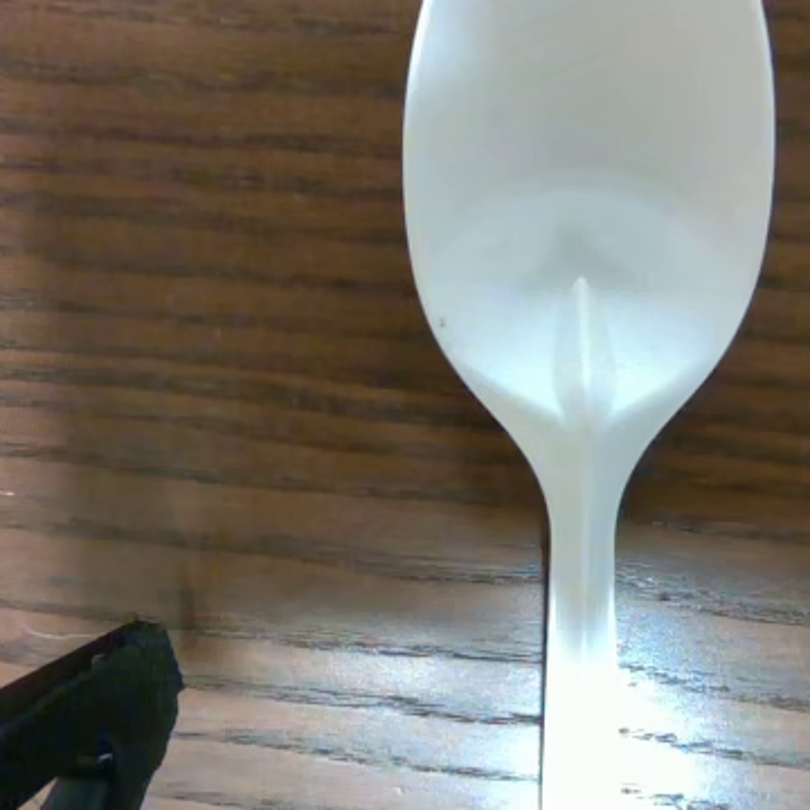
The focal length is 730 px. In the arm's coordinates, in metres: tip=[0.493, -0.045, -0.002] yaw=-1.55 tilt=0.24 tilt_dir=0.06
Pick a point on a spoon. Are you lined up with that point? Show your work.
Spoon: at (590, 102)
Where the gripper would land: (506, 640)
Offset right in the picture ≈ 0.008 m
Offset up in the picture ≈ 0.068 m
Picture right, in the arm's axes = (cos(yaw), sin(yaw)) = (cos(-1.55), sin(-1.55)) = (0.021, -1.000)
Picture up, in the arm's axes = (-sin(yaw), cos(yaw)) = (1.000, 0.021)
Move = offset right * picture right + offset up * picture up = 0.008 * (0.021, -1.000) + 0.068 * (1.000, 0.021) = (0.068, -0.007) m
Goal = tip + move = (0.493, -0.045) + (0.068, -0.007) = (0.561, -0.052) m
Distance to move = sqrt(0.068^2 + (-0.007)^2) = 0.068 m
Lined up (within 0.02 m)? 0.068 >= 0.02, so no
